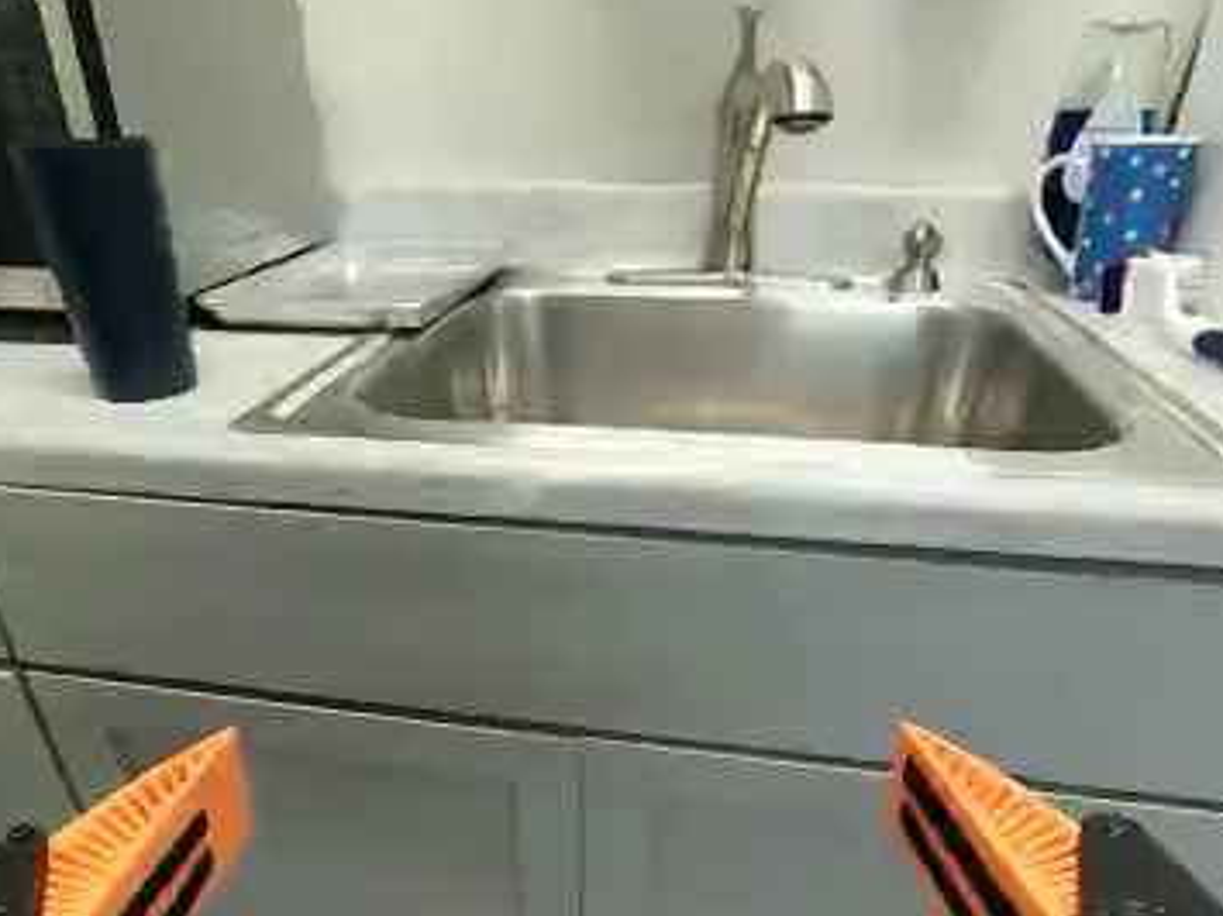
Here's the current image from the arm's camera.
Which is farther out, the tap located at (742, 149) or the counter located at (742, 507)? tap
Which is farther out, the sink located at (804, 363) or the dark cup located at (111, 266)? sink
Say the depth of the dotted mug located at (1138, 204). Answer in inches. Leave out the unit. 28.9
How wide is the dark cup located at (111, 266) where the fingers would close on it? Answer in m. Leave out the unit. 0.077
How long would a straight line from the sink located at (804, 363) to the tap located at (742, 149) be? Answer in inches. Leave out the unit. 8.6
